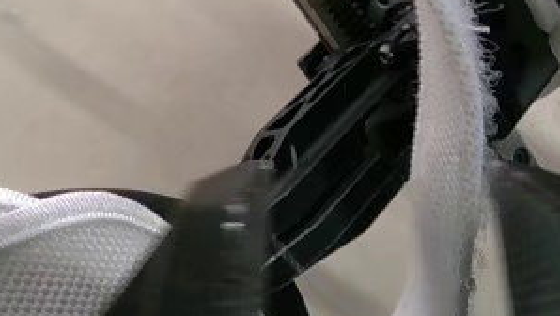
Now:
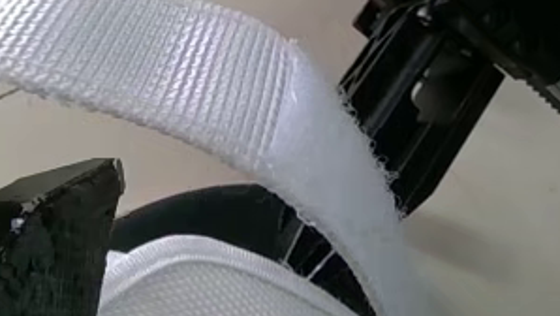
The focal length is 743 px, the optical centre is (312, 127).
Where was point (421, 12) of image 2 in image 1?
[384, 48]
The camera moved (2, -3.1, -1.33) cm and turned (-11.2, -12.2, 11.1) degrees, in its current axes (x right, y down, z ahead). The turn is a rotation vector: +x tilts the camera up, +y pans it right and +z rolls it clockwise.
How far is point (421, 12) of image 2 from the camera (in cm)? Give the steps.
Same point in image 1: (384, 48)
Lens distortion: small
With the camera's turn undone = (384, 48) rotated by (11.2, 12.2, -11.1) degrees = (523, -141)
Shift in y = -141 - 12 = -153 px
Pixels from centre = -141 - 127 = -268 px
Depth = (focal length * move down - pixels from centre * move ahead) / shift = (743 * (-3.1) - (-268) * (-1.33)) / (-153) = (-2303.3 - 356.44) / (-153) = -2659.74 / (-153) = 17.4 cm
